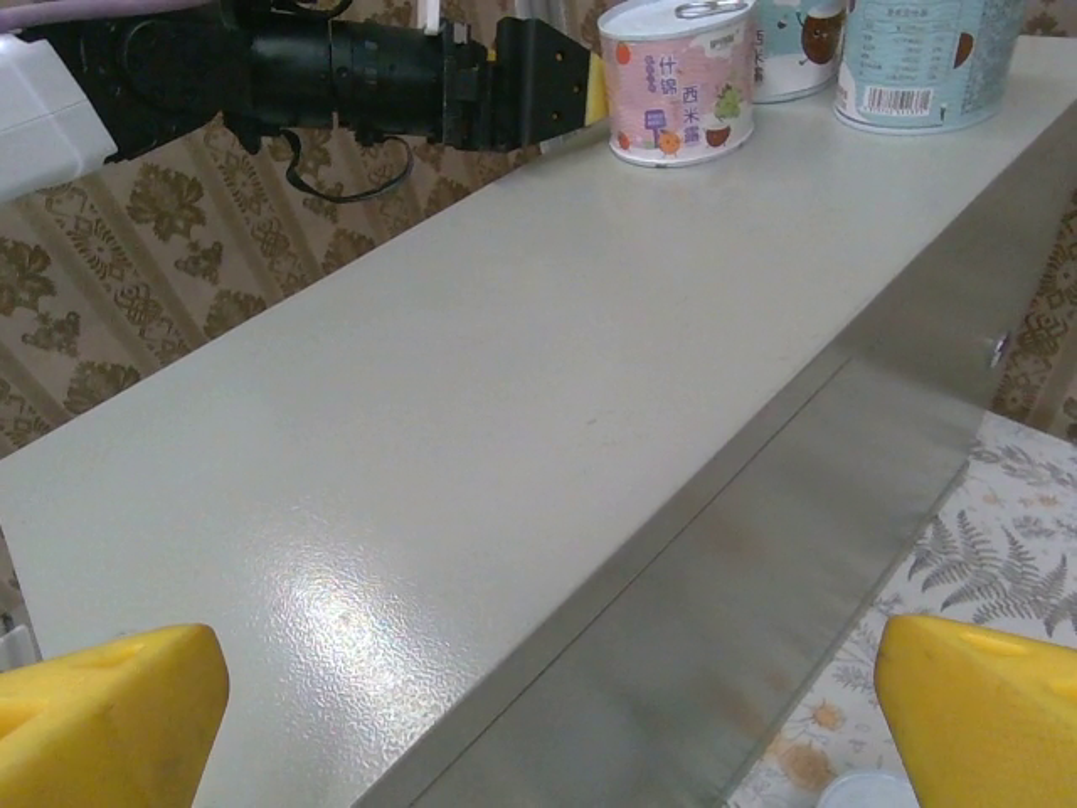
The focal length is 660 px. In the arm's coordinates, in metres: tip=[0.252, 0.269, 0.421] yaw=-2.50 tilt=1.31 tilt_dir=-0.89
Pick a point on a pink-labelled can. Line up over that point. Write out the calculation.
Pink-labelled can: pixel (679, 58)
Where the gripper would land: (601, 796)
Gap right in the picture ≈ 0.066 m
Gap up in the picture ≈ 0.276 m
Picture right, in the arm's axes = (cos(yaw), sin(yaw)) = (cos(-2.50), sin(-2.50)) = (-0.801, -0.598)
Picture up, in the arm's axes = (-sin(yaw), cos(yaw)) = (0.598, -0.801)
Move = gap right × picture right + gap up × picture up = 0.066 × (-0.801, -0.598) + 0.276 × (0.598, -0.801) = (0.112, -0.261) m
Target = tip + move = (0.252, 0.269) + (0.112, -0.261) = (0.364, 0.008) m
Length of the move = √(0.112² + (-0.261)²) = 0.284 m
Lined up before the move (within 0.02 m)? 0.284 ≥ 0.02, so no
